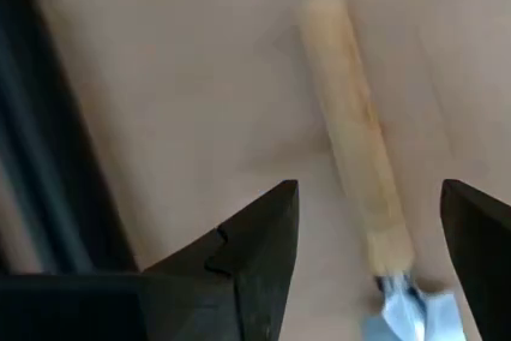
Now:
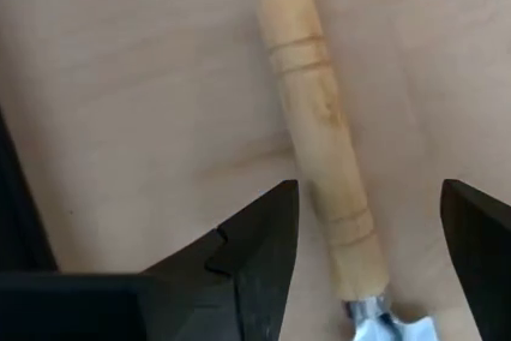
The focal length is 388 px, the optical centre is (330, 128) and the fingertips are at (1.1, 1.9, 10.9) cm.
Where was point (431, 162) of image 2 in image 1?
[453, 157]
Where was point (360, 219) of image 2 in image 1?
[391, 205]
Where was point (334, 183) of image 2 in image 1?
[366, 176]
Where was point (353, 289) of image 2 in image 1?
[384, 266]
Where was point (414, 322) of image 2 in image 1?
[436, 296]
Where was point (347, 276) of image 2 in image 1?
[378, 254]
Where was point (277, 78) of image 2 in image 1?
[320, 81]
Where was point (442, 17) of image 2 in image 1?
[464, 26]
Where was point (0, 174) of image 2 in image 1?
[83, 169]
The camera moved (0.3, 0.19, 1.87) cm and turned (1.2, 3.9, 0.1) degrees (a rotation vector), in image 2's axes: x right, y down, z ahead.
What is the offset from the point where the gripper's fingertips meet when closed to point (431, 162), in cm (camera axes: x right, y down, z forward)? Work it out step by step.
Match in image 1: (453, 157)
Lens distortion: small
With the camera's turn undone = (453, 157) rotated by (-1.2, -3.9, -0.1) degrees = (425, 164)
Disparity in x = 425 - 431 = -6 px, too small to triangulate
Depth by eye ≈ 12.6 cm
Right of the camera = (x - centre x) · depth / focal length = (431 - 330) · 12.6 / 388 = 3.3 cm
Down from the camera = (y - centre y) · depth / focal length = (162 - 128) · 12.6 / 388 = 1.1 cm
Offset = (right, down, depth) - fingertips = (3.3, 1.1, 12.6) - (1.1, 1.9, 10.9) = (2.2, -0.8, 1.7) cm
If I closed now, would that point be between the fingertips? no
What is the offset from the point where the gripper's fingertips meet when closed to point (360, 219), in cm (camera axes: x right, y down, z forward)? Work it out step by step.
Match in image 1: (391, 205)
Lens distortion: small
With the camera's turn undone = (391, 205) rotated by (-1.2, -3.9, -0.1) degrees = (365, 213)
Disparity in y = 213 - 219 = -6 px, too small to triangulate
Depth by eye ≈ 11.6 cm
Right of the camera = (x - centre x) · depth / focal length = (360 - 330) · 11.6 / 388 = 0.9 cm
Down from the camera = (y - centre y) · depth / focal length = (219 - 128) · 11.6 / 388 = 2.7 cm
Offset = (right, down, depth) - fingertips = (0.9, 2.7, 11.6) - (1.1, 1.9, 10.9) = (-0.2, 0.8, 0.7) cm
If I closed now, would that point be between the fingertips? maybe
